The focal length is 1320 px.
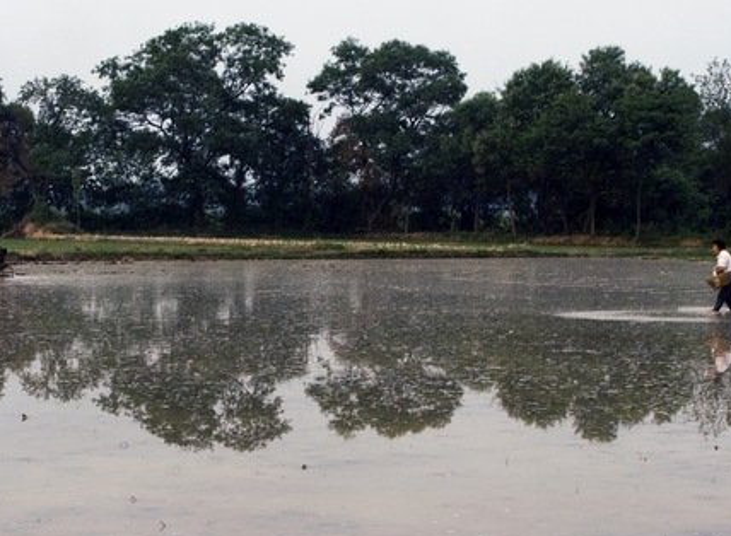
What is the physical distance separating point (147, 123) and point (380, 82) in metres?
11.7

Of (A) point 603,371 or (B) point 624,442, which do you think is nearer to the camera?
(B) point 624,442

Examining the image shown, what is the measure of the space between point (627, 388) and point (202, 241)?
148ft

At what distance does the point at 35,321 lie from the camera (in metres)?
19.8

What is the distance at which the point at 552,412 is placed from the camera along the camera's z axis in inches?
440

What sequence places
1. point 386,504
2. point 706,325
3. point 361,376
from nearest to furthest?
point 386,504
point 361,376
point 706,325

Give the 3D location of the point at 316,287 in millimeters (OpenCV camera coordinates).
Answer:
(-1127, 457, 30505)

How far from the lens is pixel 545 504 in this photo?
7741mm

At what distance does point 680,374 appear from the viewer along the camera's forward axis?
13709mm

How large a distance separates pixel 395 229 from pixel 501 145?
883cm

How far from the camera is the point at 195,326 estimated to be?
767 inches

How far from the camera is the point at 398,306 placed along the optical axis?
79.6 feet

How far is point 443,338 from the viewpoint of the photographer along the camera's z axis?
58.4 feet

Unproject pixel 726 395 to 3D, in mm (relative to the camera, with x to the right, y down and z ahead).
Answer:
(3321, 1175, 12246)

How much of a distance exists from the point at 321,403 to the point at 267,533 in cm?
472

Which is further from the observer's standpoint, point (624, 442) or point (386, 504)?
point (624, 442)

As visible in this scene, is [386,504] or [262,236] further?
[262,236]

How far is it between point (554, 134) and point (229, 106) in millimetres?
17616

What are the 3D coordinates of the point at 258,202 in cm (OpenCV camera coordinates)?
(-541, -331, 6717)

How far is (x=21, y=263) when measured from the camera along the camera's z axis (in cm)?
3995

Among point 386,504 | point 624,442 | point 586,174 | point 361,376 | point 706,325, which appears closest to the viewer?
point 386,504

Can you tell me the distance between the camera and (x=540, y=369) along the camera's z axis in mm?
14172

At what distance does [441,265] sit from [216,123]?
24.7 m
